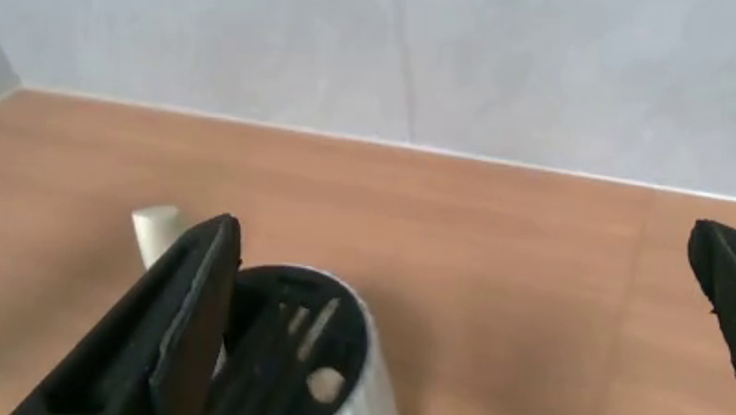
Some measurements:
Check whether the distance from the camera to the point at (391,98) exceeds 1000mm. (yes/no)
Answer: No
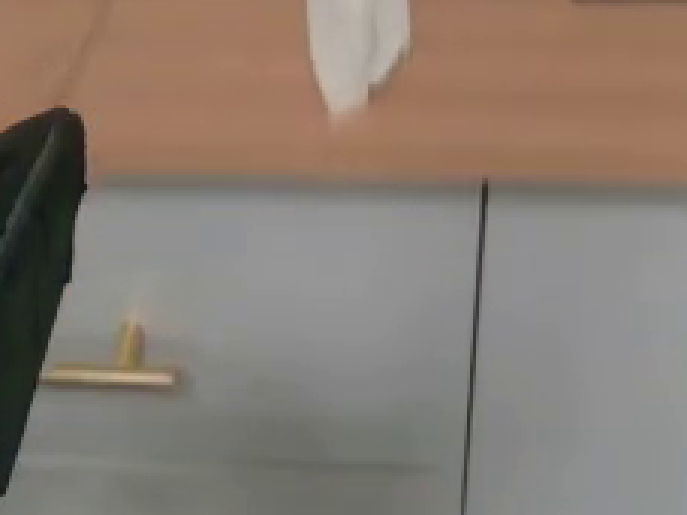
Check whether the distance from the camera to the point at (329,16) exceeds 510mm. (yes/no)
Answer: No
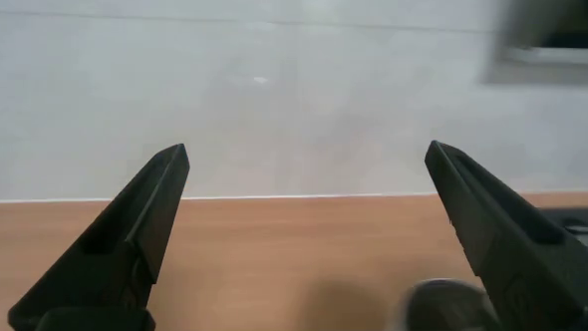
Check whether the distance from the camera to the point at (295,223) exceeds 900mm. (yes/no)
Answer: No
